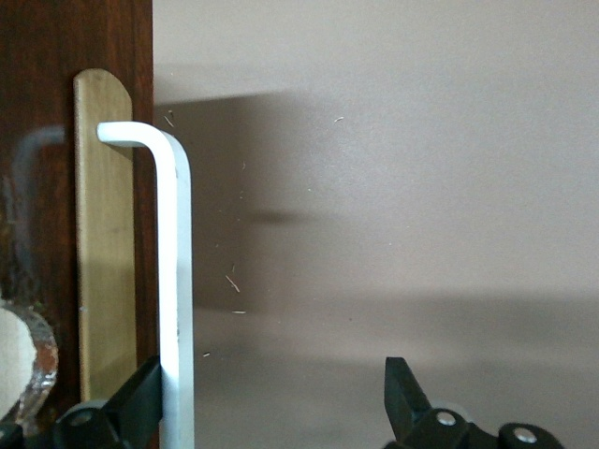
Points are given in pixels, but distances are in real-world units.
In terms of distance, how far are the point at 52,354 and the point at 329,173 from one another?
0.641 ft

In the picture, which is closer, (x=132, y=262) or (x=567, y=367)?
(x=132, y=262)

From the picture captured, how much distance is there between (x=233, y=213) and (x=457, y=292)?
17.4cm

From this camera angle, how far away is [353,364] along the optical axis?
0.27 metres

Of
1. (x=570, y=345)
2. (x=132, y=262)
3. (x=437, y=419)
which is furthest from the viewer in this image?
(x=570, y=345)

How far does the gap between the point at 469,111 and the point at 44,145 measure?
23.8 centimetres

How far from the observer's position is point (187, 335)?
13.8 cm

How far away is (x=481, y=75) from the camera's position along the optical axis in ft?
0.79

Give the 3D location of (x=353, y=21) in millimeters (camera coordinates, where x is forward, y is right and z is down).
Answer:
(257, 36, -147)

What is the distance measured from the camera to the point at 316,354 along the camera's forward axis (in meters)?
0.28

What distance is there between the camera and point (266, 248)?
0.28 m

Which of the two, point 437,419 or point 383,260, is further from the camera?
point 383,260

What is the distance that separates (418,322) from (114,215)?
0.21m

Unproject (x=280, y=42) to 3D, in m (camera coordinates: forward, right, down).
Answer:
(0.270, -0.017, -0.139)

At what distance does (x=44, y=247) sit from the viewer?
12.5 centimetres

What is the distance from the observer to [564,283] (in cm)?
23.4

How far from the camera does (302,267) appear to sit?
0.28 metres

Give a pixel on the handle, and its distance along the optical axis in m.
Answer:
(175, 281), 0.130 m
